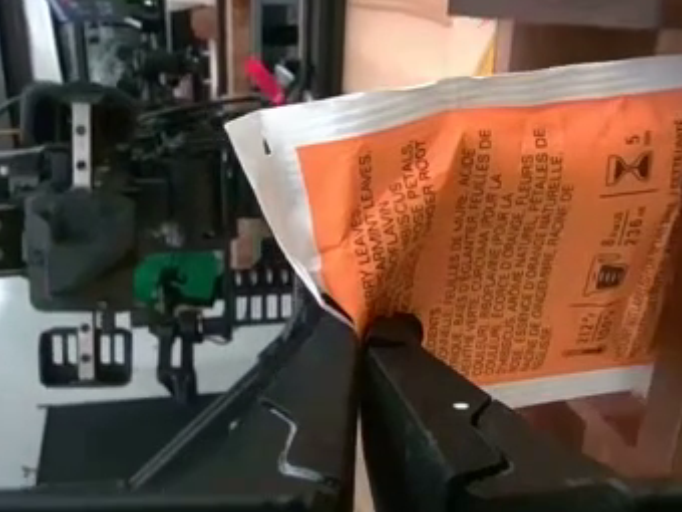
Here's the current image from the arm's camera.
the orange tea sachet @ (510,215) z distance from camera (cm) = 10.4
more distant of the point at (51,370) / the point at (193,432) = point at (193,432)
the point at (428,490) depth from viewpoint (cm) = 6.8
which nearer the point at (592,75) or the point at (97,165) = point at (592,75)
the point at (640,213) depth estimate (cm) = 10.8
